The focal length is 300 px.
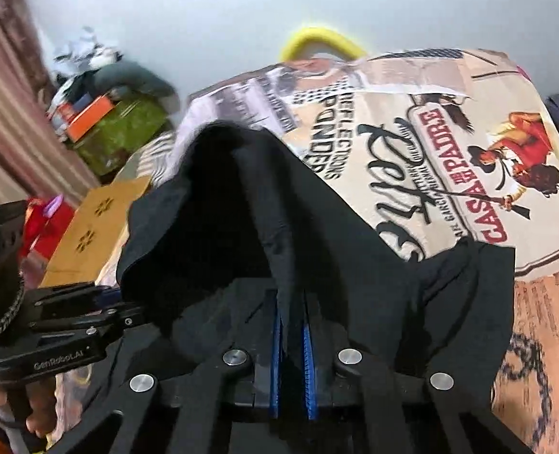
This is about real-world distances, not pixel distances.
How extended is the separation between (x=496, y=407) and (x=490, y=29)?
1.347m

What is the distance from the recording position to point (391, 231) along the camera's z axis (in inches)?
11.76

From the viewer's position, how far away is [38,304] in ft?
0.556

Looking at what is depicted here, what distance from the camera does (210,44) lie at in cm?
125.3

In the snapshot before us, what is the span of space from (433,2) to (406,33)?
0.195 meters

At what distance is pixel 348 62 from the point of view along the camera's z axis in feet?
1.707

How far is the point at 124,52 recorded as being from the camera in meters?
1.366

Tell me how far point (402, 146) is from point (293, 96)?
256 mm

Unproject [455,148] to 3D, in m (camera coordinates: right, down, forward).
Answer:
(0.262, -0.117, 0.375)

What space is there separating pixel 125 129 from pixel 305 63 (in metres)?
1.205

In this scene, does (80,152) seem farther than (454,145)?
Yes

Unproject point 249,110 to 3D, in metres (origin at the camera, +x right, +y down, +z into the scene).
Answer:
(-0.061, -0.233, 0.559)

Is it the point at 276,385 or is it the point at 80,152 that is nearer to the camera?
the point at 276,385

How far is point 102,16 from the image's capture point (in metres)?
1.160

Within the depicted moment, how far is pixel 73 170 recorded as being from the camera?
1.493m

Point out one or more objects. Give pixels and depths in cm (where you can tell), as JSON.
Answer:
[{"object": "wooden box", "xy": [93, 236], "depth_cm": 74.3}, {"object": "printed sheet", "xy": [462, 149], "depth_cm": 37.0}, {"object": "garment", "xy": [246, 216]}]

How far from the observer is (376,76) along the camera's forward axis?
0.461 m

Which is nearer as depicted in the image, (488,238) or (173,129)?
(488,238)
